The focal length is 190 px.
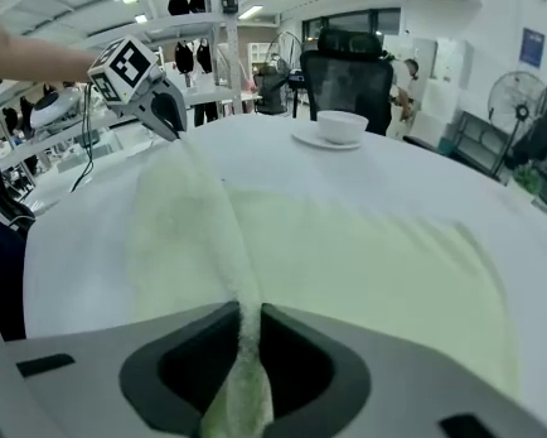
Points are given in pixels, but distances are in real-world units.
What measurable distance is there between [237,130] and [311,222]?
332 millimetres

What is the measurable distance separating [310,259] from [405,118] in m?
3.45

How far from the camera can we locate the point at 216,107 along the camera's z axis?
55.15 inches

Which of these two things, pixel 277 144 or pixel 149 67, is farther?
pixel 277 144

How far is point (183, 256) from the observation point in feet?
0.54

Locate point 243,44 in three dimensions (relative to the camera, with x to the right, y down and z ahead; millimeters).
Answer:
(-666, -4695, 3958)

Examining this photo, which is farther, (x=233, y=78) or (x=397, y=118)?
(x=397, y=118)

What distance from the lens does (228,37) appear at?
711mm

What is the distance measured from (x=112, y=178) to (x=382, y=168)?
0.48 metres

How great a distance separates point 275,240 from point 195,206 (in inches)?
4.14

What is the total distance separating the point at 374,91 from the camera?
84.5 centimetres

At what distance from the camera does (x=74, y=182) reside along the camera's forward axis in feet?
3.03

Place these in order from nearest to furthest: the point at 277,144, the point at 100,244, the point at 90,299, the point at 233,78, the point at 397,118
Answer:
the point at 90,299, the point at 100,244, the point at 277,144, the point at 233,78, the point at 397,118

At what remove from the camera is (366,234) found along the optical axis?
0.19 meters

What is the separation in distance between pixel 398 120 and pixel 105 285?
3652 mm

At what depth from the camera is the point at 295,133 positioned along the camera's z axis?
15.32 inches

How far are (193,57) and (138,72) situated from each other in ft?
4.71

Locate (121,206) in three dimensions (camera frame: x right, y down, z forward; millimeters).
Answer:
(-212, -17, 216)

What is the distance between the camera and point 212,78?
1219 mm

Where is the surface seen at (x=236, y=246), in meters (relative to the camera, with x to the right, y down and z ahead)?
(-0.035, 0.026, 0.174)

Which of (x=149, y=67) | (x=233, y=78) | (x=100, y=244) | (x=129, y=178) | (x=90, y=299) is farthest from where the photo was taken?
(x=233, y=78)

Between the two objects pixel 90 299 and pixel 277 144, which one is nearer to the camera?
pixel 90 299

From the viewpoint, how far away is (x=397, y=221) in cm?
20.8
